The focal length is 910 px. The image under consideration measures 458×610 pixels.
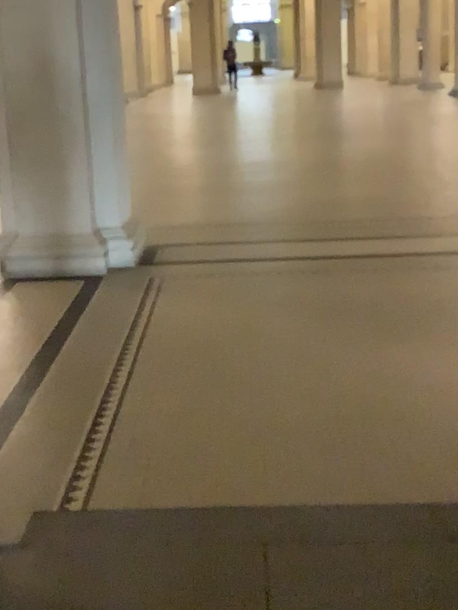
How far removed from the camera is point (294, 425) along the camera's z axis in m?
3.75

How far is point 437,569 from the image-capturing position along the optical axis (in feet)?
9.11

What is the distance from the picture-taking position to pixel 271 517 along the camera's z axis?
3.08 metres

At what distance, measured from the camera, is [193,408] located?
3.94 m

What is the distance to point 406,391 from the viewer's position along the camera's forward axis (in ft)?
13.3

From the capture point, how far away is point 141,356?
15.0 ft

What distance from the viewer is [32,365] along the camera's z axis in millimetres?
4500

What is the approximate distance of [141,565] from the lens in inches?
112

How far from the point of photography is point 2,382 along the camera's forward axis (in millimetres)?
4280
